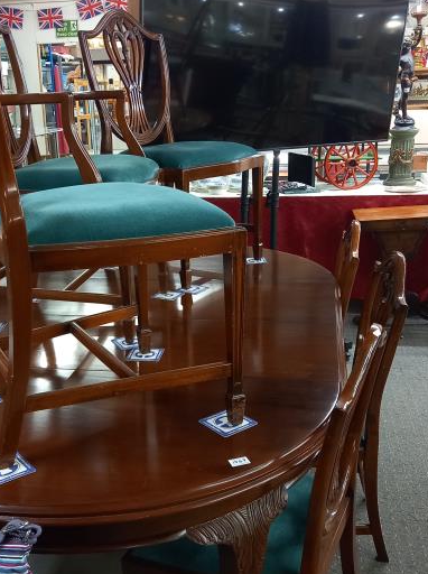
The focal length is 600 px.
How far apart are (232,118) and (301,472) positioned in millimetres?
2407

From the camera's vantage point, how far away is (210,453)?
3.65 ft

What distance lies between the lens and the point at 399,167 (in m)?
4.08

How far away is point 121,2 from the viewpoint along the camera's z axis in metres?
8.26

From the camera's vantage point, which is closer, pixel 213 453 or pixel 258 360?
pixel 213 453

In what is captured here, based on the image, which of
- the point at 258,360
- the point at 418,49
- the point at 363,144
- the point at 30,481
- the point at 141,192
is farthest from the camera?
the point at 418,49

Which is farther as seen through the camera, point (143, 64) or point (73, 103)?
point (143, 64)

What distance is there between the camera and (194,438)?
1.17 m

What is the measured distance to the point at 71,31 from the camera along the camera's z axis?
28.4 ft

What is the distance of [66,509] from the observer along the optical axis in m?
0.95

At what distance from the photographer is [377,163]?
13.9 ft

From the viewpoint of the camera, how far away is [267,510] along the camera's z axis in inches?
42.1

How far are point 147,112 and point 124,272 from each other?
4.37 feet

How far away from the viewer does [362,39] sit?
3.43 m

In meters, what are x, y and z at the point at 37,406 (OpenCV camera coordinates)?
(-0.32, 0.22, 1.07)

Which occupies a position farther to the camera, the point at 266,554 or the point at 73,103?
the point at 73,103

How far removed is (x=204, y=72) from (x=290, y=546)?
2.47 metres

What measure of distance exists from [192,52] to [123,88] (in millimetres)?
606

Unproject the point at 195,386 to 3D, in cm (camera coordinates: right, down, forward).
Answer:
(-4, 24, 142)

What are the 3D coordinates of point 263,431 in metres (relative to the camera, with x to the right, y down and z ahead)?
(0.10, 0.29, 1.19)

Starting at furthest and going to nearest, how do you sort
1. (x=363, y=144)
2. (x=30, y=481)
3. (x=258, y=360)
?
(x=363, y=144)
(x=258, y=360)
(x=30, y=481)

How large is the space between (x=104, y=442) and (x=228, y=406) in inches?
10.2

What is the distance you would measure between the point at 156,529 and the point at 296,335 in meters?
0.85
